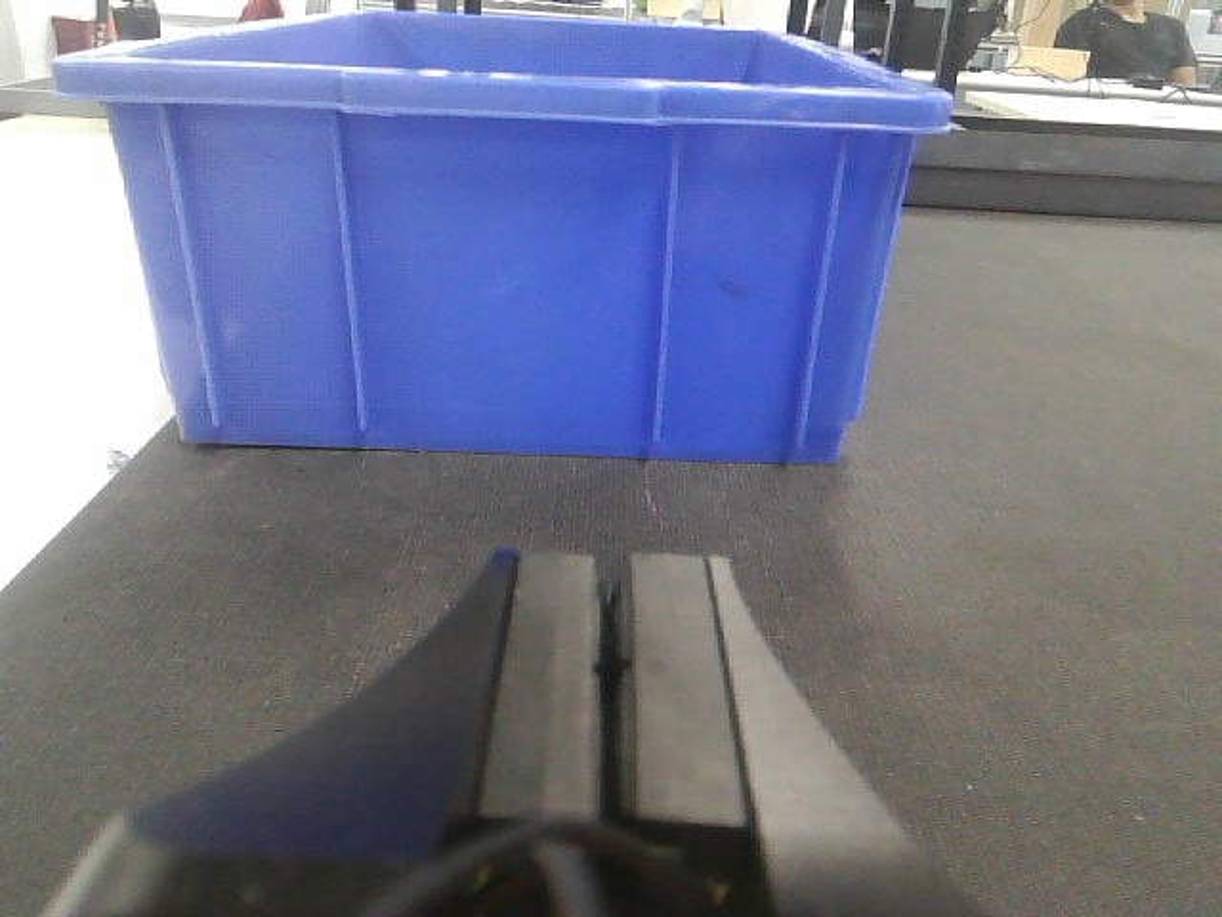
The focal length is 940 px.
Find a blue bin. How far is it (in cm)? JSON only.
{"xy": [518, 230], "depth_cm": 39.0}
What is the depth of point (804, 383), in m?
0.425
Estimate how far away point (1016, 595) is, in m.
0.363
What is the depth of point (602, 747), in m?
0.080
